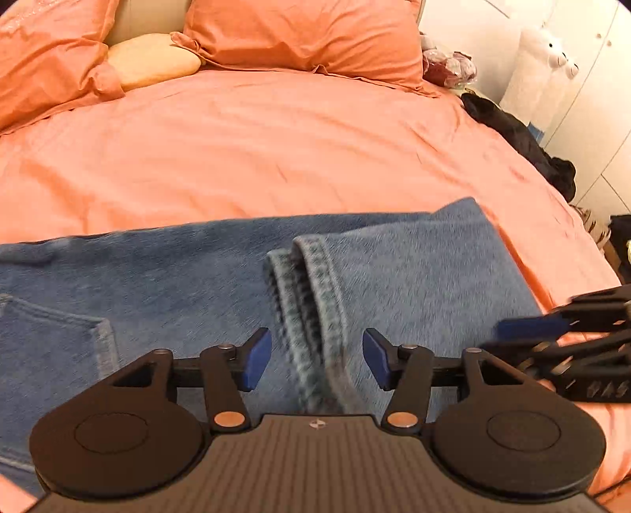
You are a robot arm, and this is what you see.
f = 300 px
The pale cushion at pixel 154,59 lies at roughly forty centimetres from the camera.
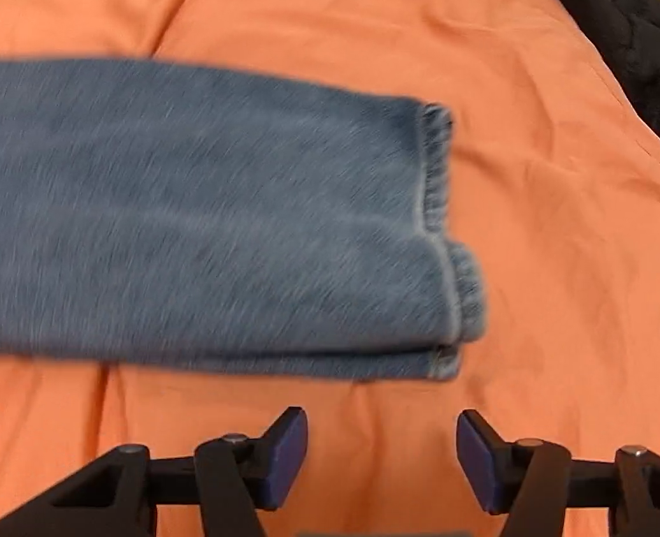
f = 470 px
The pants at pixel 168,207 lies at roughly twenty-three centimetres from the camera.
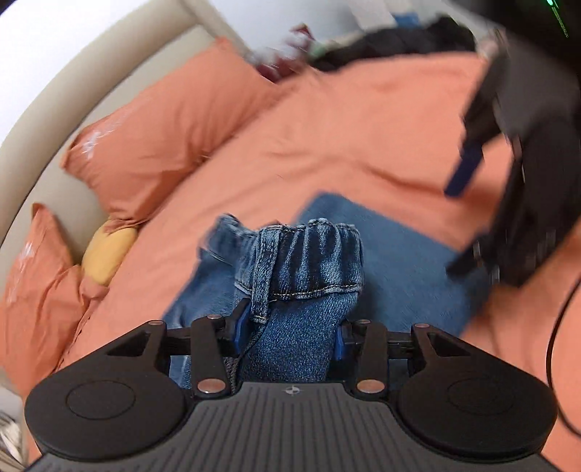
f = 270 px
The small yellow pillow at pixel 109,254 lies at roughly sixty centimetres from the camera.
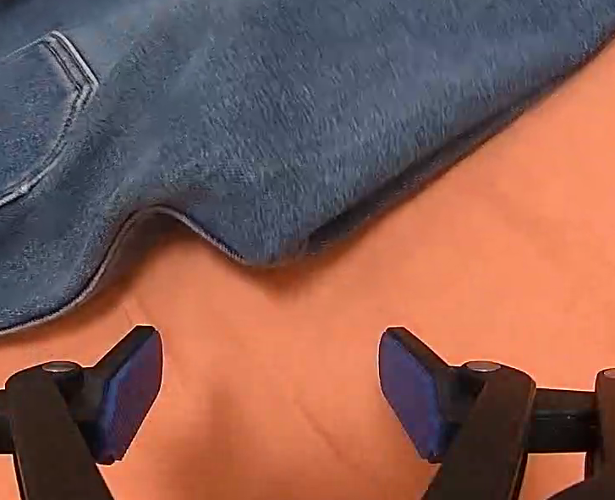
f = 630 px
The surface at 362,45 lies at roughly twenty-one centimetres from the camera.
